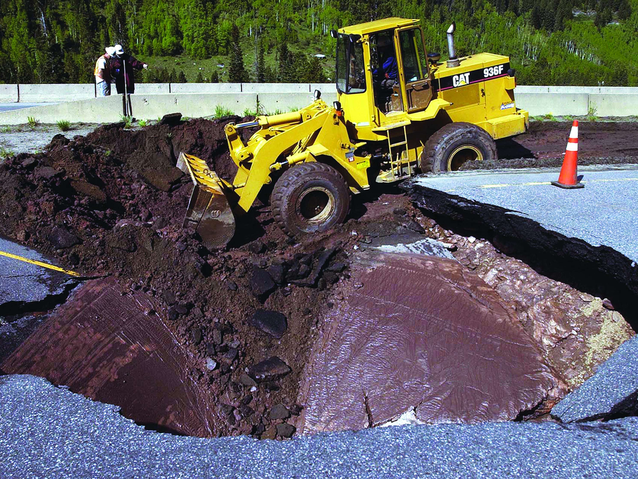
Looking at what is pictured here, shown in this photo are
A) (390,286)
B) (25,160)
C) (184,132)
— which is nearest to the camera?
(390,286)

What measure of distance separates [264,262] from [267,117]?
2836 millimetres

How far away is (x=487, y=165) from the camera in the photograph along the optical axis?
9.10 metres

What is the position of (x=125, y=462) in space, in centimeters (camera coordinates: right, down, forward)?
(-113, 130, 330)

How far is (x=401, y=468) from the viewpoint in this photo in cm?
316

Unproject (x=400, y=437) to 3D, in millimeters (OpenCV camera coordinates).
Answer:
(481, 1179, 3426)

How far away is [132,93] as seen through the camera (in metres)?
14.7

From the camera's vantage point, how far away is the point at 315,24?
2765cm

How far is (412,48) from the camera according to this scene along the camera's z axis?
8835mm

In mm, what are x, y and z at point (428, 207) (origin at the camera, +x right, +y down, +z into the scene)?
(1528, -441, 8025)

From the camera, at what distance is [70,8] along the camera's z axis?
2685 cm

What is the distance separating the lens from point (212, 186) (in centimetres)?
792

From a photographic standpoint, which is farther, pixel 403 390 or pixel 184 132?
pixel 184 132

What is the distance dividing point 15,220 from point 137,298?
261cm

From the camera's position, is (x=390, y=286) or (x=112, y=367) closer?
(x=112, y=367)

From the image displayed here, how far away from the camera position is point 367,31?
27.7 ft

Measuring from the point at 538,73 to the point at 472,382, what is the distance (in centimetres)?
2109

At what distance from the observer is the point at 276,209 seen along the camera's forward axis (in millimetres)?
8009

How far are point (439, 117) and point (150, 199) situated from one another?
4968mm

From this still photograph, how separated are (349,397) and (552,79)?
21.3 m

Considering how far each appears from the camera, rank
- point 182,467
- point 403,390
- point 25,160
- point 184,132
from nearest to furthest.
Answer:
1. point 182,467
2. point 403,390
3. point 25,160
4. point 184,132

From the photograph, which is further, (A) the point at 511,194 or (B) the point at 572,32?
(B) the point at 572,32

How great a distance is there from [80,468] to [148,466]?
15.4 inches
